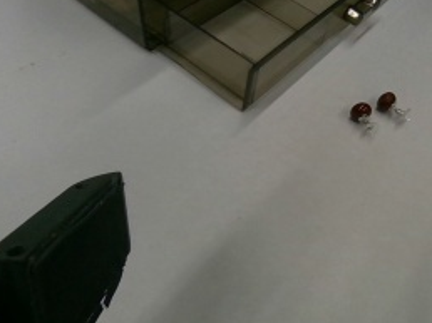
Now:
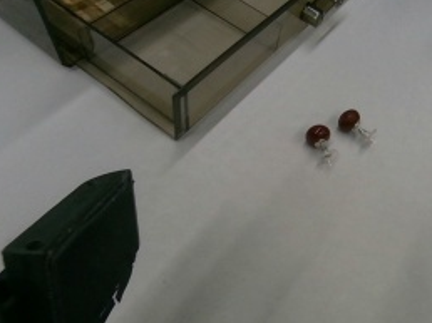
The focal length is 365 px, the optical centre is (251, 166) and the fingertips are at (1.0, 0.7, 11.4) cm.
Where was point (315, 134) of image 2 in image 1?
[358, 110]
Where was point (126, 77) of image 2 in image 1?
[198, 60]
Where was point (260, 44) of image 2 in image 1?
[309, 38]
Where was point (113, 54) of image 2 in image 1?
[192, 37]
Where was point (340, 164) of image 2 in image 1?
[380, 136]
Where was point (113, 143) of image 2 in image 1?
[189, 111]
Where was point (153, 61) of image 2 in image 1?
[229, 42]
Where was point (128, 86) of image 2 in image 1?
[200, 67]
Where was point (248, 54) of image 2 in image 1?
[300, 45]
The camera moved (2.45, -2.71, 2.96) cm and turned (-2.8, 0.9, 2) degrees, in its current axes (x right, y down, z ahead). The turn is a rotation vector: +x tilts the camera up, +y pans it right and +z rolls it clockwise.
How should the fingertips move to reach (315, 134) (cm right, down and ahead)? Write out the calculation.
Match in image 1: (358, 110)
Lens distortion: small
Without the rotation = (358, 110) rotated by (2.8, -0.9, -2) degrees = (350, 88)
Disparity in y = 88 - 134 = -46 px
Pixels from centre = 88 - 166 = -78 px
Depth = (focal length × move down - pixels from centre × move ahead) / disparity = (365 × (-2.71) - (-78) × 2.96) / (-46) = (-989.15 - (-230.88)) / (-46) = -758.27 / (-46) = 16.5 cm
Right of the camera = (x - centre x) × depth / focal length = (315 - 251) × 16.5 / 365 = 2.9 cm
Down from the camera = (y - centre y) × depth / focal length = (134 - 166) × 16.5 / 365 = -1.4 cm
From the fingertips = (right, down, depth) - fingertips = (2.9, -1.4, 16.5) - (1.0, 0.7, 11.4) = (1.9, -2.1, 5.1) cm
If I closed now, would that point be between the fingertips? no
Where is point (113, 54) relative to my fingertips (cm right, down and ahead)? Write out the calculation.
Match in image 1: (192, 37)
Lens distortion: small
Without the rotation = (192, 37) rotated by (2.8, -0.9, -2) degrees = (180, 18)
Disparity in x = 180 - 113 = 67 px
Pixels from centre = 180 - 251 = -71 px
Depth = (focal length × move right - pixels from centre × move ahead) / disparity = (365 × 2.45 - (-71) × 2.96) / 67 = (894.25 - (-210.16)) / 67 = 1104.41 / 67 = 16.5 cm
Right of the camera = (x - centre x) × depth / focal length = (113 - 251) × 16.5 / 365 = -6.2 cm
Down from the camera = (y - centre y) × depth / focal length = (54 - 166) × 16.5 / 365 = -5.1 cm
From the fingertips = (right, down, depth) - fingertips = (-6.2, -5.1, 16.5) - (1.0, 0.7, 11.4) = (-7.2, -5.8, 5.1) cm
If I closed now, would that point be between the fingertips? no
